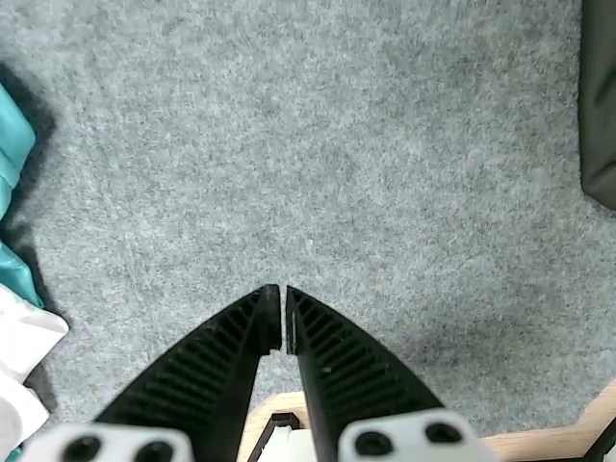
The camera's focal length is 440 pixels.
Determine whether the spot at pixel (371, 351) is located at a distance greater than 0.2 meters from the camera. No
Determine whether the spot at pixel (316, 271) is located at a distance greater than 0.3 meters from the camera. No
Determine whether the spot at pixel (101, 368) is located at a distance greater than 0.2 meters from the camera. Yes
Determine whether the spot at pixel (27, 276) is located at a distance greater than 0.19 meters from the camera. Yes
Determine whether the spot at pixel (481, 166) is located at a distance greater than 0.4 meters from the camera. No
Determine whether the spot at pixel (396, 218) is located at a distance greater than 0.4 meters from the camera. No
